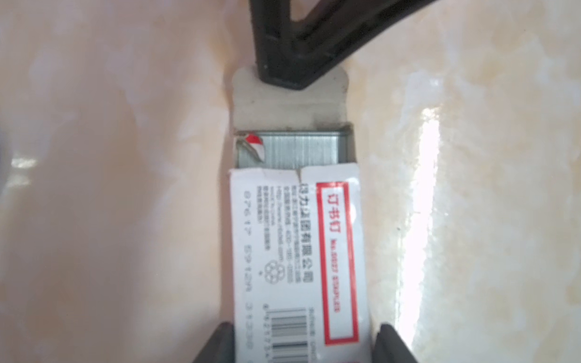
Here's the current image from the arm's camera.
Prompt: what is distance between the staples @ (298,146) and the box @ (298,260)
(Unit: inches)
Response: They're about 1.3 in apart.

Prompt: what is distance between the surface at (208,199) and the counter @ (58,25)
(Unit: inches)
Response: They're about 2.9 in apart.

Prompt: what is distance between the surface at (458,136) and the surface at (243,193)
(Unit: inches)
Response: They're about 3.0 in apart.

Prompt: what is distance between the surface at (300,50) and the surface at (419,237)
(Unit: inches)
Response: They're about 2.7 in apart.

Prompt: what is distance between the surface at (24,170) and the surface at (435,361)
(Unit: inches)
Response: They're about 5.6 in apart.

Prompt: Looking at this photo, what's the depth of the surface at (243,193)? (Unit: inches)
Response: That's 3.6 in.

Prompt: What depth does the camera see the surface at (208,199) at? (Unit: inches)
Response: Depth: 4.1 in.

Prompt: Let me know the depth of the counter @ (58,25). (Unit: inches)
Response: That's 4.1 in.

